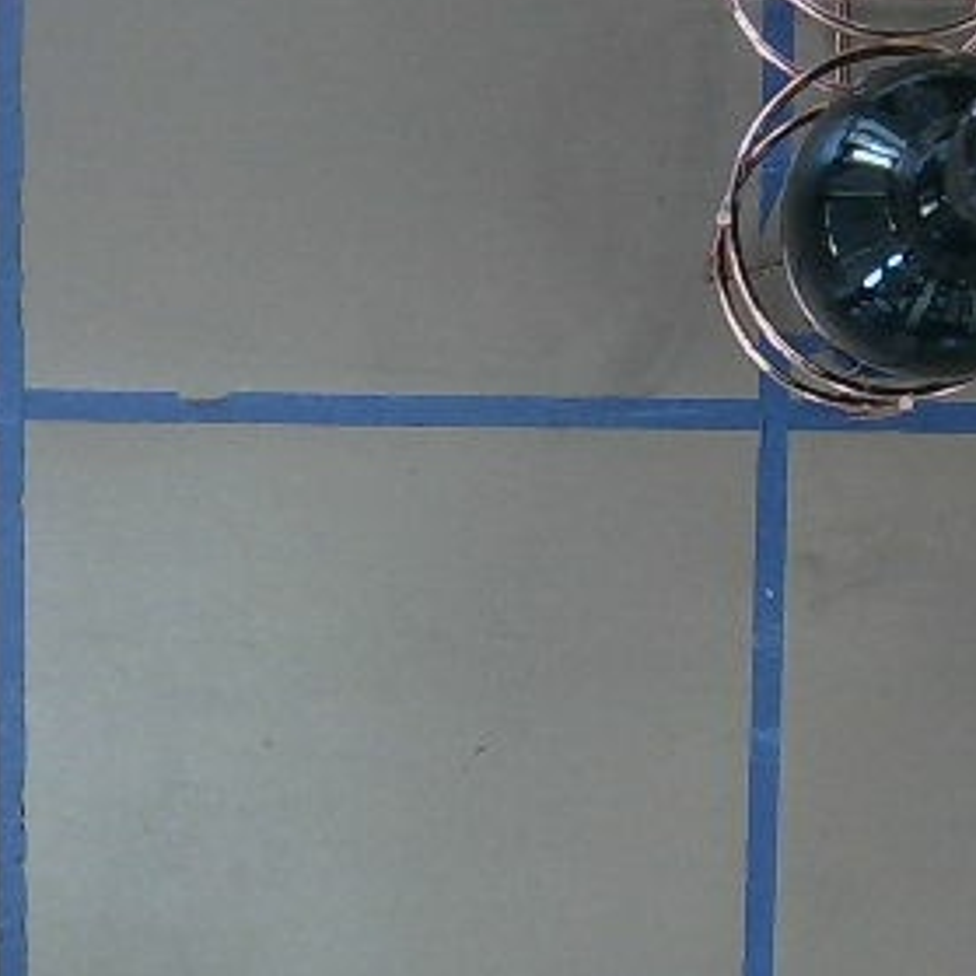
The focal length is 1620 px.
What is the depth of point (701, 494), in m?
0.52
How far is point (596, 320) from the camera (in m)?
0.52
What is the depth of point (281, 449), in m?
0.52
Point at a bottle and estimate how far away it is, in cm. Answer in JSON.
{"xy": [921, 239], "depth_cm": 33.2}
